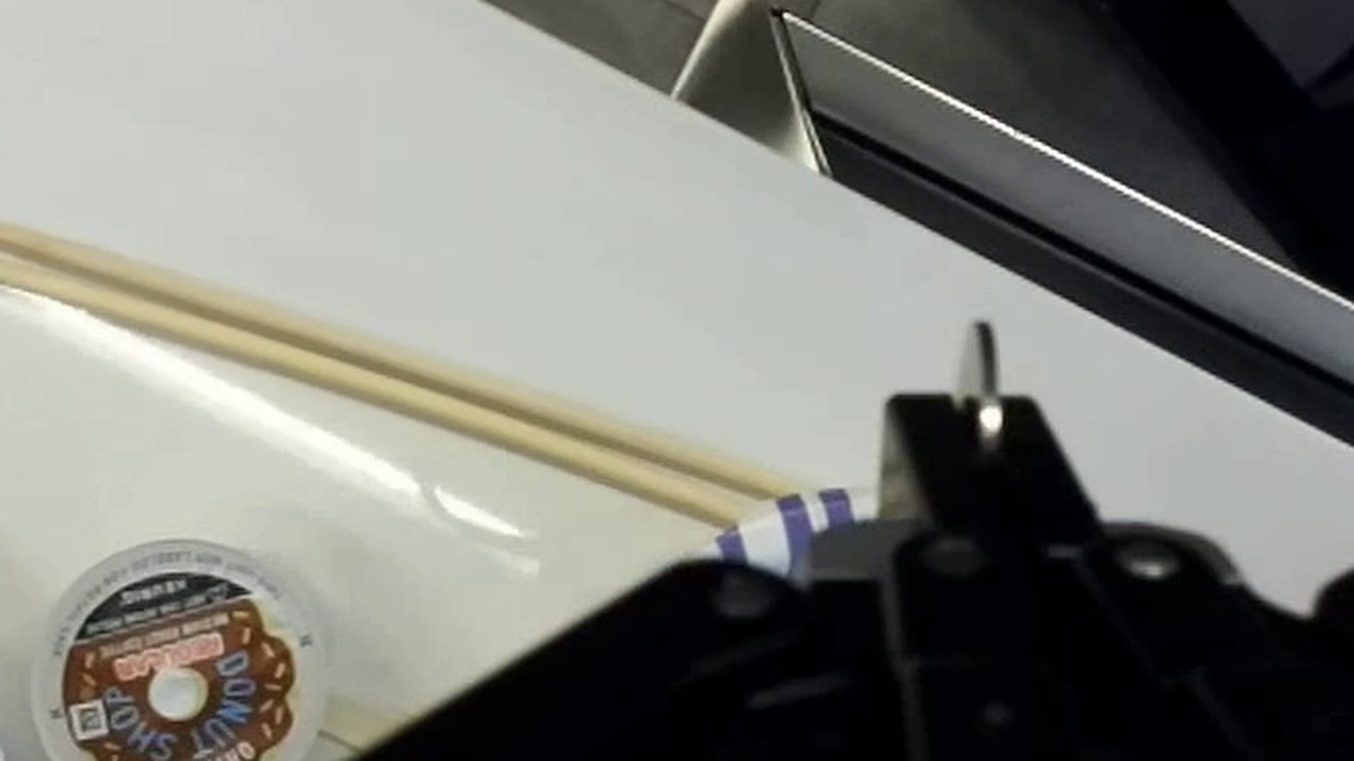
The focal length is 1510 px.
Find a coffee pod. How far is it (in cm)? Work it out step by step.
Position in the image: (182, 673)
Opposite edges: (33, 682), (326, 682)
Apparent size = 326 - 33 = 293 px
Physical size ≈ 5.0 cm
Depth = focal length × physical size / apparent size = 1510 × 5.0 / 293 = 25.8 cm
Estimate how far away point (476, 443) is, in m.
0.31
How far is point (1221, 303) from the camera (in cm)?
35.8
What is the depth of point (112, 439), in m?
0.31
